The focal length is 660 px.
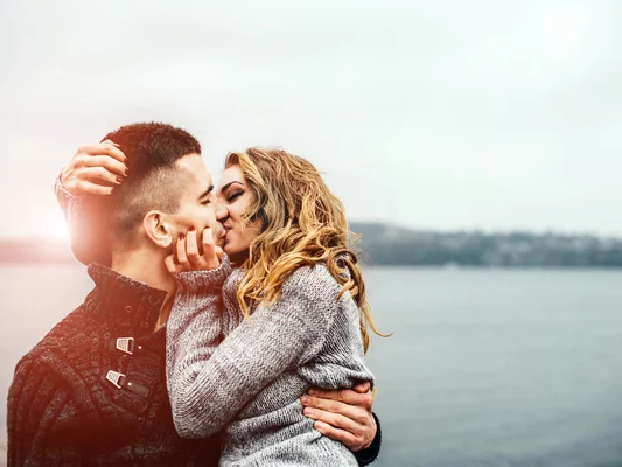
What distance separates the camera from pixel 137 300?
246cm

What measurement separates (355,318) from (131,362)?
88cm

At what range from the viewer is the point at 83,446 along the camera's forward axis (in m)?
2.29

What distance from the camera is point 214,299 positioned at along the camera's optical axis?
8.30 ft

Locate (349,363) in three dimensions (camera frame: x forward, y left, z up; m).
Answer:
(2.60, -0.15, -0.52)

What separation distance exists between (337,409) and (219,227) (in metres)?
0.91

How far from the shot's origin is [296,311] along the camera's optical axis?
2.44m

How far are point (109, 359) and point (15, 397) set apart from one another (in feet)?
1.08

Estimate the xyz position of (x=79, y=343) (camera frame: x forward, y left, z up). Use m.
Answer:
(2.36, 0.83, -0.40)

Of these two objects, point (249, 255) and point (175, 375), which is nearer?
point (175, 375)

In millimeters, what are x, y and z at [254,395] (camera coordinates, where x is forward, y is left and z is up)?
(2445, 208, -601)

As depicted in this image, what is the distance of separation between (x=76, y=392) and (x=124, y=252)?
560mm

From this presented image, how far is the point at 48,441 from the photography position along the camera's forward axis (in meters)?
2.24

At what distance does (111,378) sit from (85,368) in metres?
0.10

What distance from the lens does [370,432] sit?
275 cm

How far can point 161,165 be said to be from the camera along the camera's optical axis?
2567 mm

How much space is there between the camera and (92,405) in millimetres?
2280

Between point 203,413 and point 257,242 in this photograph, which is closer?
point 203,413

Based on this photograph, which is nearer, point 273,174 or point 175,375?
point 175,375

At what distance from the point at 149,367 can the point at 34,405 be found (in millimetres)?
414

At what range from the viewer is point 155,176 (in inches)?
100
